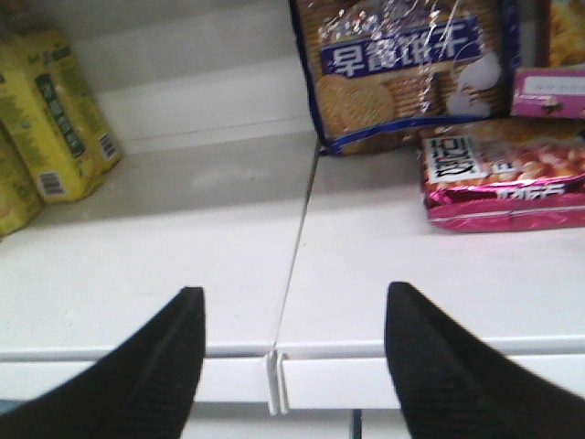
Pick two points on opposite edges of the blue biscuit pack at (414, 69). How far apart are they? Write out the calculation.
True span ≈ 17.7 cm
Edges: (306, 78), (500, 62)
Span in the image = √((500 − 306)² + (78 − 62)²) = 195 px
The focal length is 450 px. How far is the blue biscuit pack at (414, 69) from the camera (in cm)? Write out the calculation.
Distance from the camera = focal length × true span / span in the image = 450 × 17.7 / 195 = 40.8 cm
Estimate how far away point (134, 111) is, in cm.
58.4
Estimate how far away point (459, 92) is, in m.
0.404
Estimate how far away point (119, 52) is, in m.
0.548
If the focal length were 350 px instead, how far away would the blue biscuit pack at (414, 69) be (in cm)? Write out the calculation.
Distance from the camera = focal length × true span / span in the image = 350 × 17.7 / 195 = 31.8 cm
